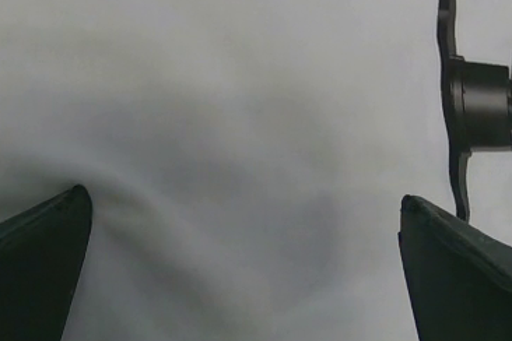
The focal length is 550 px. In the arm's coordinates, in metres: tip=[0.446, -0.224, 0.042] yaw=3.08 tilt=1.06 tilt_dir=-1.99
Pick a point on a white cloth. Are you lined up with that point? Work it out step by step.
White cloth: pixel (162, 6)
Spot straight below the gripper: (198, 203)
Gap right in the image ≈ -0.015 m
Gap up in the image ≈ 0.060 m
Image right, in the arm's axes = (cos(yaw), sin(yaw)) = (cos(3.08), sin(3.08)) = (-0.998, 0.062)
Image up, in the arm's axes = (-sin(yaw), cos(yaw)) = (-0.062, -0.998)
Move = gap right * image right + gap up * image up = -0.015 * (-0.998, 0.062) + 0.060 * (-0.062, -0.998) = (0.011, -0.061) m
New position = tip + move = (0.446, -0.224) + (0.011, -0.061) = (0.457, -0.285) m
Length of the move = sqrt(0.011^2 + (-0.061)^2) = 0.062 m
Lined up (within 0.02 m)? 0.062 >= 0.02, so no
